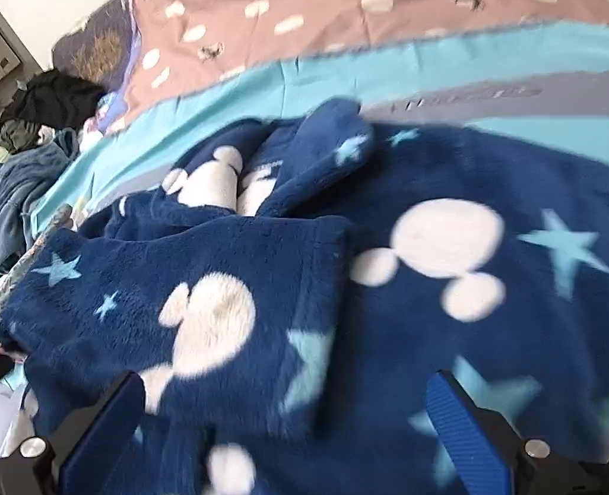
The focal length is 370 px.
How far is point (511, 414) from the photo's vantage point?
0.114m

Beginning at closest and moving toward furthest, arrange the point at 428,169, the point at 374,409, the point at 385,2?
the point at 374,409 → the point at 428,169 → the point at 385,2

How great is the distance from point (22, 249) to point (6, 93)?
3.279 meters

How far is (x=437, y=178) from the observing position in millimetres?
214

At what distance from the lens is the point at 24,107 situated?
36.97 inches

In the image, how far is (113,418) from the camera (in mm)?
82

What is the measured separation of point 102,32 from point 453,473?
1499mm

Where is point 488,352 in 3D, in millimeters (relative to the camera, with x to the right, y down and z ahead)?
(79, 43, 137)

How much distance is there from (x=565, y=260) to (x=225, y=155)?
26.9 cm

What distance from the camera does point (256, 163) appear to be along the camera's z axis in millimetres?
323

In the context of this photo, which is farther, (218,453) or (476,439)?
(218,453)

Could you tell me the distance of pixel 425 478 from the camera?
11.5 cm

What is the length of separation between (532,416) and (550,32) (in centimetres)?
66.6

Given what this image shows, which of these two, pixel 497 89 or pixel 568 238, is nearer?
pixel 568 238

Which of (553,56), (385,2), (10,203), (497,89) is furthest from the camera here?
(10,203)

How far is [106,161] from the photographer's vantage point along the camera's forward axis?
734 millimetres

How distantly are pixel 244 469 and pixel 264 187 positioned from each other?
0.204 metres

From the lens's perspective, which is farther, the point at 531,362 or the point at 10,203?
the point at 10,203

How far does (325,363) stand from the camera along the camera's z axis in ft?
0.529

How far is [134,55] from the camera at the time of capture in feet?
3.249

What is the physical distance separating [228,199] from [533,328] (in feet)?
0.735

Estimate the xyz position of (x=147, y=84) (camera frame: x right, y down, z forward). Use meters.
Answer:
(-0.430, -0.463, 0.882)

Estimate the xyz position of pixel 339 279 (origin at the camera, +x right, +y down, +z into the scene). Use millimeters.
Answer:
(18, 16, 182)
